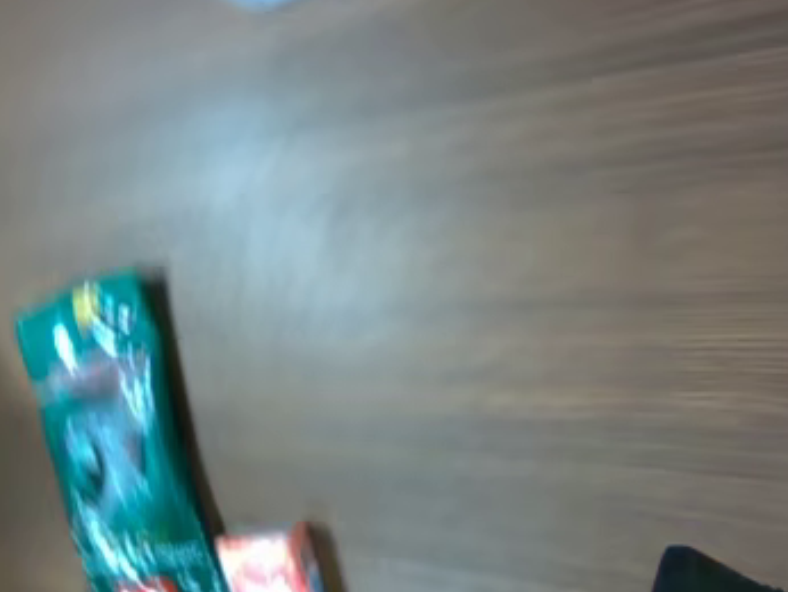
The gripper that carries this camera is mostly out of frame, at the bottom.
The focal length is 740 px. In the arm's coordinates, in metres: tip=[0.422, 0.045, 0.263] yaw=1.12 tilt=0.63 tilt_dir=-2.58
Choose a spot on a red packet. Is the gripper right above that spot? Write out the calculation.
Red packet: at (267, 561)
Where the gripper would land: (623, 334)
Offset right in the picture: about -0.177 m
Offset up in the picture: about -0.142 m
Picture right, in the arm's axes = (cos(yaw), sin(yaw)) = (cos(1.12), sin(1.12)) = (0.436, 0.900)
Picture up, in the arm's axes = (-sin(yaw), cos(yaw)) = (-0.900, 0.436)
Move = offset right * picture right + offset up * picture up = -0.177 * (0.436, 0.900) + (-0.142) * (-0.900, 0.436) = (0.051, -0.221) m
Goal = tip + move = (0.422, 0.045) + (0.051, -0.221) = (0.473, -0.176) m
Length of the move = sqrt(0.051^2 + (-0.221)^2) = 0.227 m
Lined up (within 0.02 m)? 0.227 >= 0.02, so no
